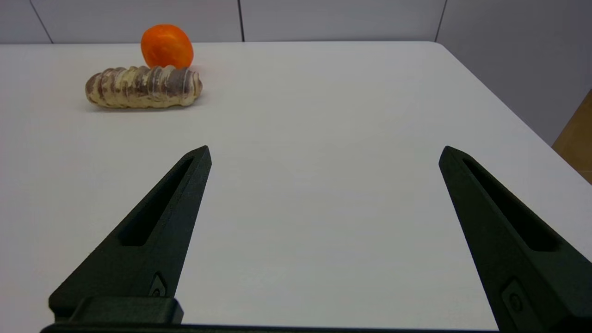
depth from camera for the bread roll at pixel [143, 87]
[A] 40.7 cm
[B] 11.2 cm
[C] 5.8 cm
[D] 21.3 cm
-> A
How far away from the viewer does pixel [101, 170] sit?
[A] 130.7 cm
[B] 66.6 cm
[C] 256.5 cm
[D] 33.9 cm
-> D
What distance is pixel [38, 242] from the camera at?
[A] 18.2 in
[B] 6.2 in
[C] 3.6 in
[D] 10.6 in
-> D
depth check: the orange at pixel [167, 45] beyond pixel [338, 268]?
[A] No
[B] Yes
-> B
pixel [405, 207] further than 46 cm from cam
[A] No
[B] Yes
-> A
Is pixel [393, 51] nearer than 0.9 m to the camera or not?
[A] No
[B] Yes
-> B
